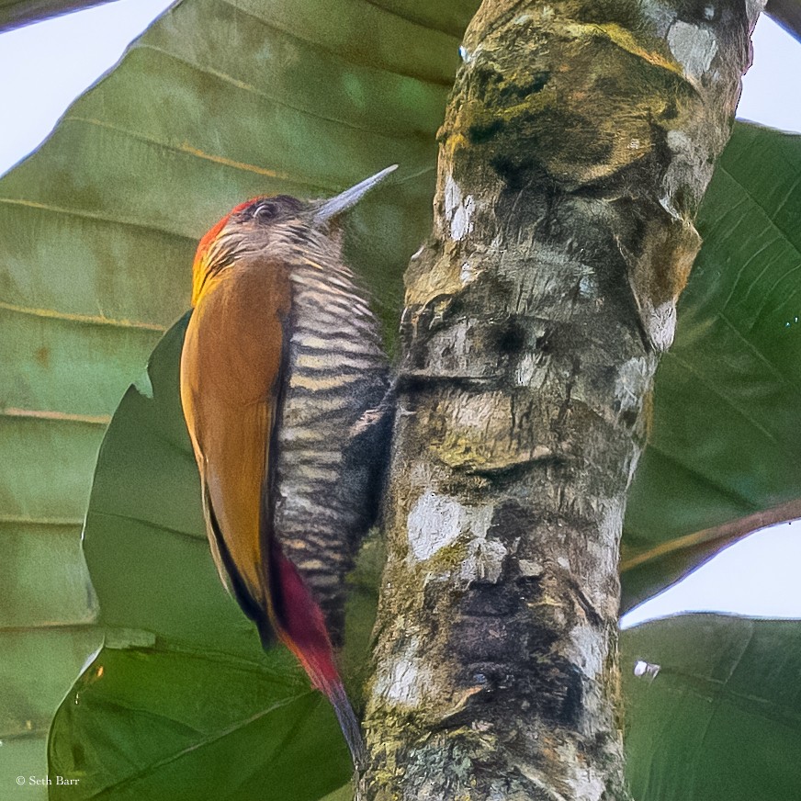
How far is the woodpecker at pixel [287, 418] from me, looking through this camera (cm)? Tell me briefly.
Estimated at 37.6 cm.

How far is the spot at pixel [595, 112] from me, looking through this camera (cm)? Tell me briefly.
Estimated at 28.1 cm.

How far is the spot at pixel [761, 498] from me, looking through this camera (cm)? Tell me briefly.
Estimated at 37.5 cm.

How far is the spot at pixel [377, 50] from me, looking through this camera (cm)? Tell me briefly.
Estimated at 43.4 cm.

